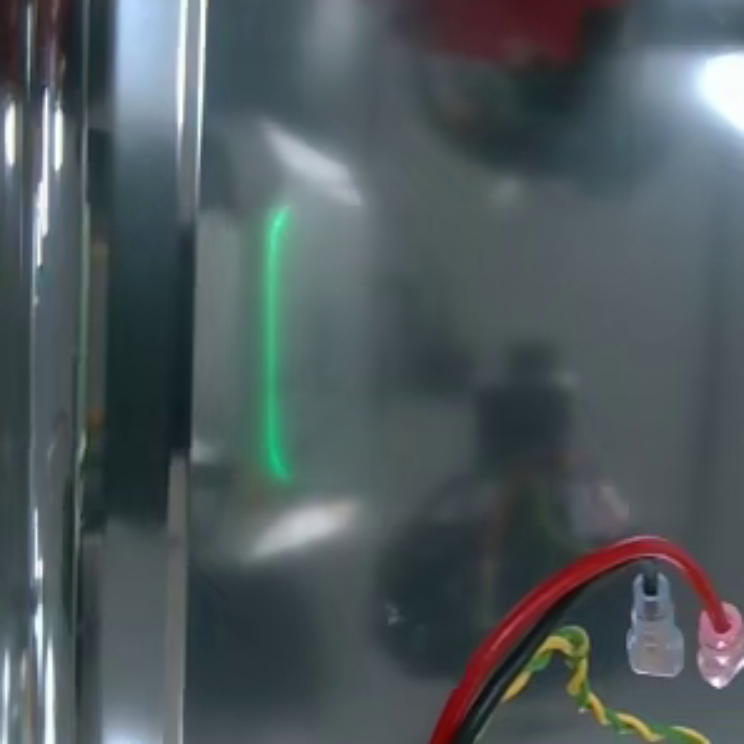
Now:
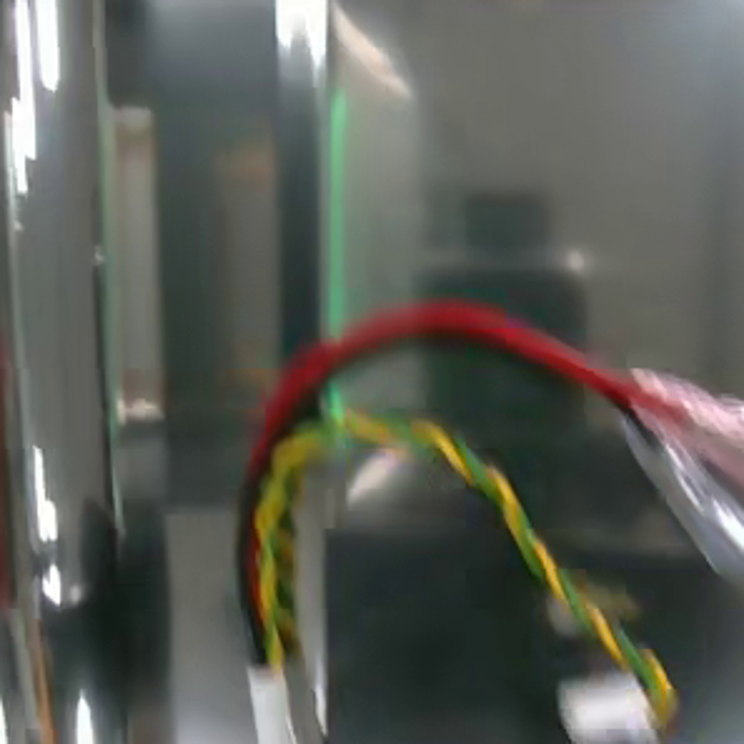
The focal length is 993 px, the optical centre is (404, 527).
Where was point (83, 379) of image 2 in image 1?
[65, 380]
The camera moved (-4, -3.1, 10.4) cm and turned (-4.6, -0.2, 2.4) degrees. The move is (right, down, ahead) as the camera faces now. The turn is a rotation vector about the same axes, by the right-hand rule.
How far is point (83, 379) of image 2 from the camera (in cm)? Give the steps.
In image 1: (65, 380)
Lens distortion: small
Without the rotation = (65, 380) rotated by (4.6, 0.2, -2.4) degrees = (56, 312)
Disparity in y = 312 - 379 = -67 px
Pixels from centre = 312 - 527 = -215 px
Depth = (focal length × move down - pixels from centre × move ahead) / disparity = (993 × (-3.1) - (-215) × 10.4) / (-67) = (-3078.3 - (-2236)) / (-67) = -842.3 / (-67) = 12.6 cm
